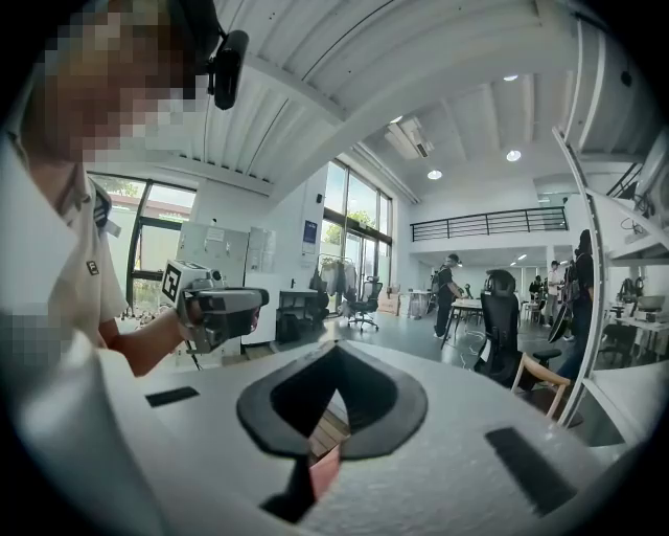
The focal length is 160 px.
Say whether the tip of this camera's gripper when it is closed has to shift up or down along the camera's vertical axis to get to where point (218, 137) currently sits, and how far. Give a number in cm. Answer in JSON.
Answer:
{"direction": "up", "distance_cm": 164.8}

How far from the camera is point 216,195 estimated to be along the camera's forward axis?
6.870 ft

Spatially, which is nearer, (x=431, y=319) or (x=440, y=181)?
(x=431, y=319)

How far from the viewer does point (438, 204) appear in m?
5.817

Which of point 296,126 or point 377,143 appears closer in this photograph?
point 296,126

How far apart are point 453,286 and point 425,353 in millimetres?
1336

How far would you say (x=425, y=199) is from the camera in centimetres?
625.2

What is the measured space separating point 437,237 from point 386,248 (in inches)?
93.30

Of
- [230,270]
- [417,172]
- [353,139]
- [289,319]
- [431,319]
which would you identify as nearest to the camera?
[353,139]

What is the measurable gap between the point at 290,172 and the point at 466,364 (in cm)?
353.2

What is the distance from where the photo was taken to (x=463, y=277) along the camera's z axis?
20.138 ft

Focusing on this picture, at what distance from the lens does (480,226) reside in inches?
180.97

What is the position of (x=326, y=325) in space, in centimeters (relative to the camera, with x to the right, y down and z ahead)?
(-21.1, 136.4, 336.2)

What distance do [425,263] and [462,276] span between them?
6.527 feet

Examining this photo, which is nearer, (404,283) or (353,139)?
(353,139)

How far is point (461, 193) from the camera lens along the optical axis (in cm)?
504.8

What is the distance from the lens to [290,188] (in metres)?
2.321

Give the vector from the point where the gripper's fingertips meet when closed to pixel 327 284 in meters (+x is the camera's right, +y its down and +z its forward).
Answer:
(-0.175, 0.390, 3.251)

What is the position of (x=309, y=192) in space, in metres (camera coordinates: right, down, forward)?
(-0.582, -1.587, 3.302)

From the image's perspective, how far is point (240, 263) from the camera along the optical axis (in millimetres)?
2000

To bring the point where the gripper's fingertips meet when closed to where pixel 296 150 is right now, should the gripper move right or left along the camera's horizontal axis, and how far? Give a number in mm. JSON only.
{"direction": "left", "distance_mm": 498}

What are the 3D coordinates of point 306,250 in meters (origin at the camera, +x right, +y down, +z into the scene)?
(-0.609, -0.267, 3.229)

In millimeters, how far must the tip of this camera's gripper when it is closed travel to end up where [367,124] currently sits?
1651

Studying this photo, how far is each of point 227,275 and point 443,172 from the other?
8094 mm

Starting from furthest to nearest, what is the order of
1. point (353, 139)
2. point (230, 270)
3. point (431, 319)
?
point (431, 319)
point (230, 270)
point (353, 139)

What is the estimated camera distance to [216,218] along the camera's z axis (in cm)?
210.9

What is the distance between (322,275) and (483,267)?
23.553ft
